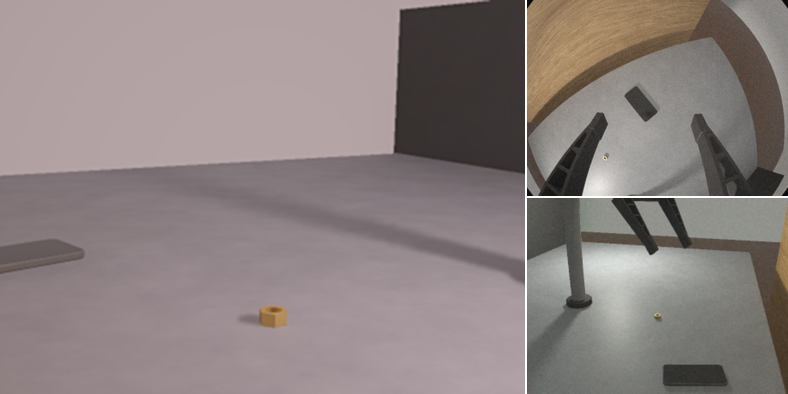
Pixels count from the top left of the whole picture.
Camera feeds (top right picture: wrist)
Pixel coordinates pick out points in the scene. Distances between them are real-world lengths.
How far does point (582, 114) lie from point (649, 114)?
1.065 feet

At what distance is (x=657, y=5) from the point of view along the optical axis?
314mm

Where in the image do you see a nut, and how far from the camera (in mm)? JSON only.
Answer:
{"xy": [606, 156], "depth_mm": 339}

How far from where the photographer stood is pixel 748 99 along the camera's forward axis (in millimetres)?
1206

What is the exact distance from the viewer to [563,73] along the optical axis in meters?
0.372

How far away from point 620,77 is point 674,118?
0.294m

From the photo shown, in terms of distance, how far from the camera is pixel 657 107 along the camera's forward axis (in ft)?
1.317

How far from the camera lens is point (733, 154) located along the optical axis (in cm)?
39.1

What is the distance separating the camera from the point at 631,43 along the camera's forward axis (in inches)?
20.28

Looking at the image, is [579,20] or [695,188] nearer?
[579,20]

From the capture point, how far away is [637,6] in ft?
0.931

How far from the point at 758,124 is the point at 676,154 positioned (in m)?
2.082

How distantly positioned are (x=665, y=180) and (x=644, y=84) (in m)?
0.462

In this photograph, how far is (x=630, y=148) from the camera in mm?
365

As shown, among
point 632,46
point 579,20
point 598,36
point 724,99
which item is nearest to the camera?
point 579,20

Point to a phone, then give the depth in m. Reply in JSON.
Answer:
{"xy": [640, 104], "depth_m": 0.390}

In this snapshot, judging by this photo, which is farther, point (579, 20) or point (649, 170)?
point (649, 170)

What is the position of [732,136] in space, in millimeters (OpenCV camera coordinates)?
(421, 213, 409)

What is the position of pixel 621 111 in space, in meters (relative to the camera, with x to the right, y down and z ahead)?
(-0.149, 0.058, 0.387)
